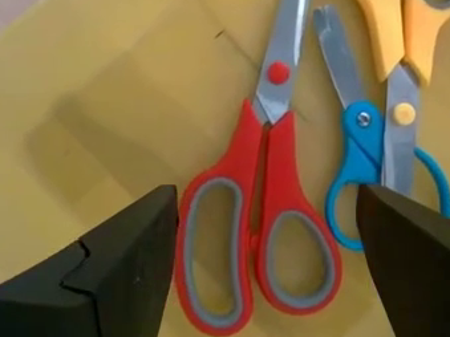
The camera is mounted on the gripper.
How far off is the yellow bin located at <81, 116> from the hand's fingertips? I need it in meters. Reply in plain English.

The gap is 0.122 m.

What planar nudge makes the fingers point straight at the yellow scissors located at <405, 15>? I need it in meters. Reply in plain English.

It needs 0.069 m to the right and 0.036 m up.

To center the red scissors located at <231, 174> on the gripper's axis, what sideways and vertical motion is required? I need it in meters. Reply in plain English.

Aligning the claw with the red scissors located at <231, 174> in the end effector's frame takes 0.013 m to the left and 0.029 m down.

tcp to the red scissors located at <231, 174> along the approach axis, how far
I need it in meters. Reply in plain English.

Something like 0.077 m.

